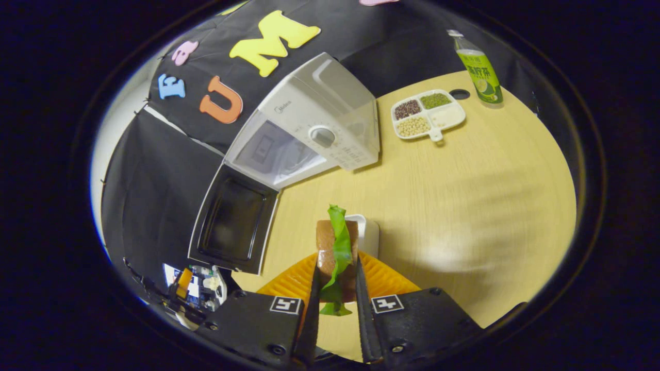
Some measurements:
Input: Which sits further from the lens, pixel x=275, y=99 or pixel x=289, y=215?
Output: Pixel x=289, y=215, it's more distant.
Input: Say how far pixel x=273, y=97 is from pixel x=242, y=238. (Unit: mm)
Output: My estimate is 440 millimetres.
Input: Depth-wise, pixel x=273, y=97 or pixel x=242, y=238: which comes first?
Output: Pixel x=273, y=97, it seems.
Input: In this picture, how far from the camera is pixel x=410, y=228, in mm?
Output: Looks like 218 millimetres.
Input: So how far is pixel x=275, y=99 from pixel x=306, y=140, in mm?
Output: Around 101 millimetres, point to point.
